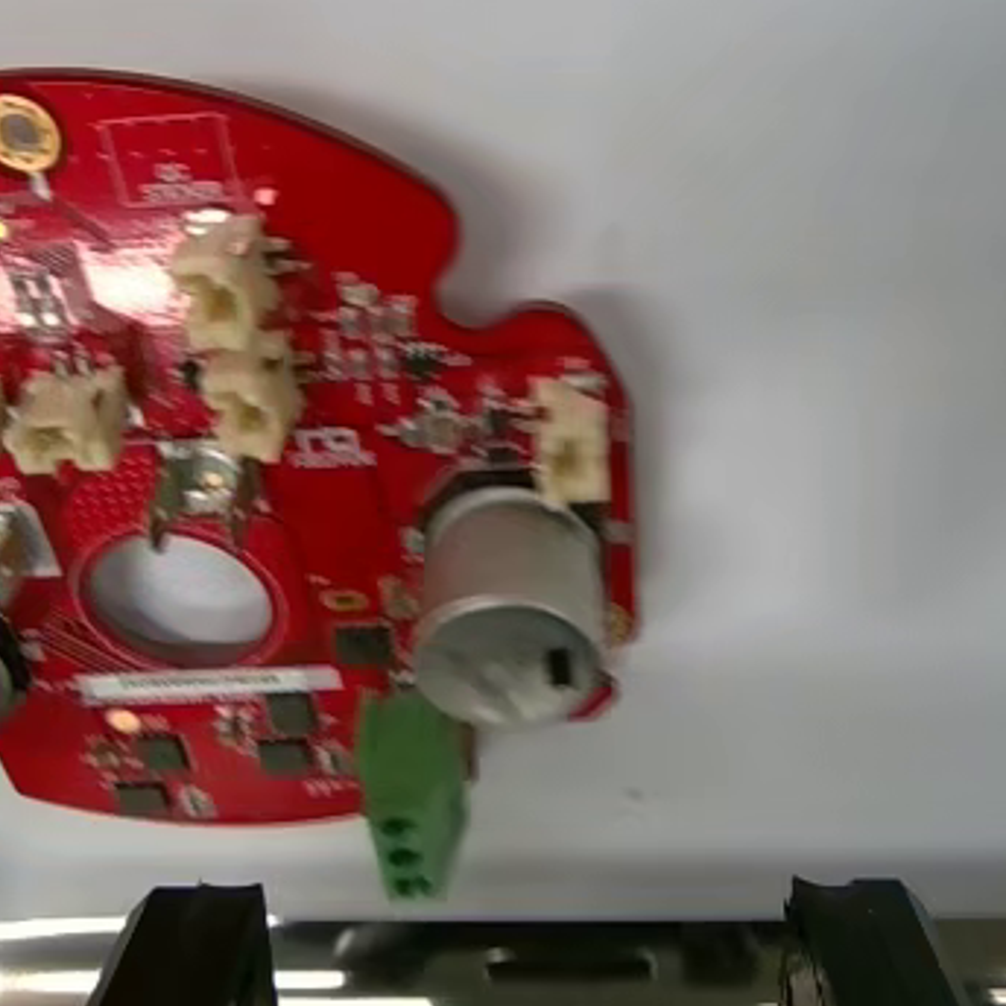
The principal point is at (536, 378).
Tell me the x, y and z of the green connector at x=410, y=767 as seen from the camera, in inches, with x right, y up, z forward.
(-0.5, -1.5, 4.5)
